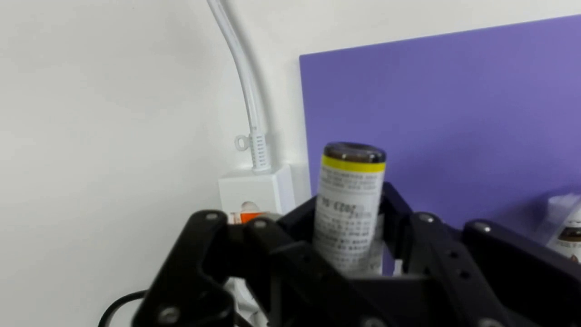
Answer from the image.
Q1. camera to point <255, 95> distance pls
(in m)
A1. 0.268 meters

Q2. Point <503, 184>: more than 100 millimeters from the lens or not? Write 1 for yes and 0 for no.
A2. 1

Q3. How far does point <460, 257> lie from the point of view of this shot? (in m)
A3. 0.096 meters

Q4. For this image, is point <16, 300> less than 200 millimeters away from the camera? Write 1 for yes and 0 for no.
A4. 0

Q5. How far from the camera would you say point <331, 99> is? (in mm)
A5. 252 millimeters

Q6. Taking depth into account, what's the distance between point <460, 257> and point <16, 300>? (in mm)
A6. 498 millimeters

